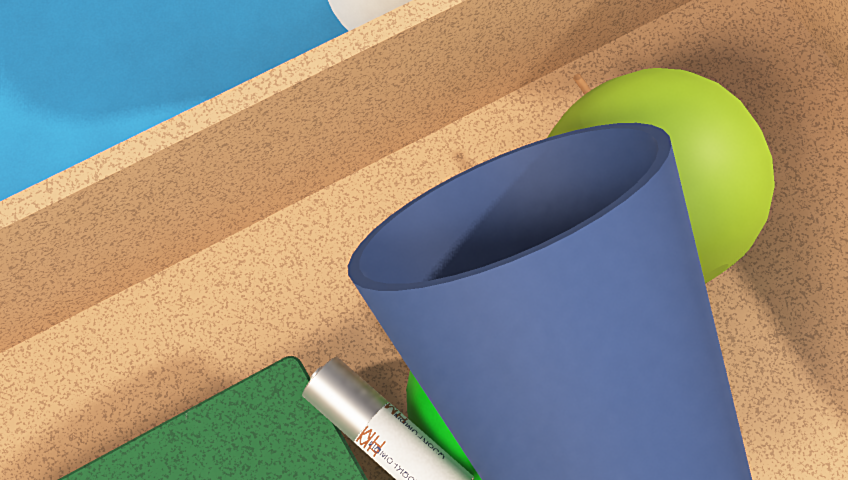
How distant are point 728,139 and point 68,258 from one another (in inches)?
7.48

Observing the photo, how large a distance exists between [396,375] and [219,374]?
0.054 meters

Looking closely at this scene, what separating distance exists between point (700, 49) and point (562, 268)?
0.684ft

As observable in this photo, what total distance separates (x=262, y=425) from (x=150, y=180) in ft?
0.245

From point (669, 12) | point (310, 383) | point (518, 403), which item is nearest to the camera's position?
point (518, 403)

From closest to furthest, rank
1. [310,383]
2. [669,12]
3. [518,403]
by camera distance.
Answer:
[518,403] → [310,383] → [669,12]

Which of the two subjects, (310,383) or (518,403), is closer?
(518,403)

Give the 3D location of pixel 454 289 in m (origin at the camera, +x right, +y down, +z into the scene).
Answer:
(0.006, 0.010, 0.284)

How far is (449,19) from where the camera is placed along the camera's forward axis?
1.296ft

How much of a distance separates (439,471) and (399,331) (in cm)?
7.4

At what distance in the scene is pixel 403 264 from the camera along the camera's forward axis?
340 mm

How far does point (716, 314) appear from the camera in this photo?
0.430 m

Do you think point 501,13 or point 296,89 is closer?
point 296,89

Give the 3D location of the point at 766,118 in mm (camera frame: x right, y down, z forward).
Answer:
(113, -40, 456)

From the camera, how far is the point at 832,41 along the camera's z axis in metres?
0.458

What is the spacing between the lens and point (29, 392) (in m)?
0.422

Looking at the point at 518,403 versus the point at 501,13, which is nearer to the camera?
the point at 518,403

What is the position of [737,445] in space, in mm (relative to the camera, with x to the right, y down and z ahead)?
(73, 48, 322)

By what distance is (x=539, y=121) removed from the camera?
45.6cm

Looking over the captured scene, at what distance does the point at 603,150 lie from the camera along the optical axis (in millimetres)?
339

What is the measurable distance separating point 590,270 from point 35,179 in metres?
0.236

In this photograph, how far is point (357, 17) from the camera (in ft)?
1.506

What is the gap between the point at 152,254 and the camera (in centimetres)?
42.4
